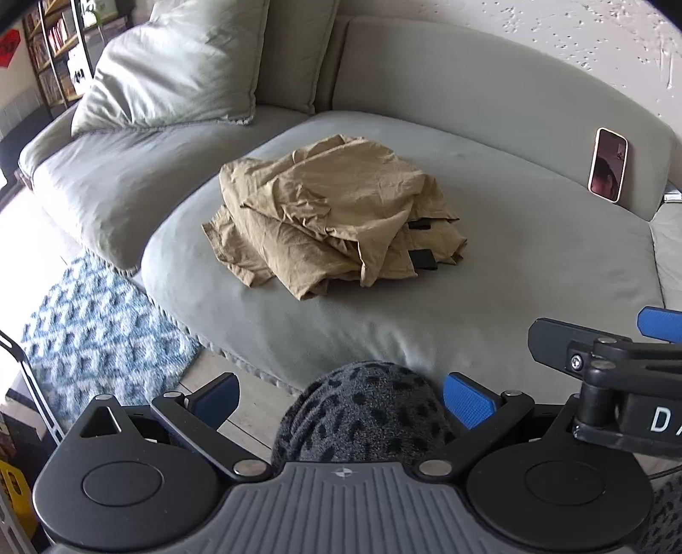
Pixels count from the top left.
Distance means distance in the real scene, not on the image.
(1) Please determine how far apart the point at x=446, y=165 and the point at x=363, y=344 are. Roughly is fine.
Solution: 38 cm
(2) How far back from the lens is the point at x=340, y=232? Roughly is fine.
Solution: 29 cm
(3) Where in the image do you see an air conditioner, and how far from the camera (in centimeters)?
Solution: I don't see the air conditioner anywhere in the frame.
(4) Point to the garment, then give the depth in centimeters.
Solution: x=337, y=215, 31 cm
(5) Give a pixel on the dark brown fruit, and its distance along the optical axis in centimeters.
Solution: I'd need a view that shows the dark brown fruit, and this one doesn't.
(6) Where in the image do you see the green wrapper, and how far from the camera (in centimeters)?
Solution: I can't answer that: there isn't a green wrapper in the photo.
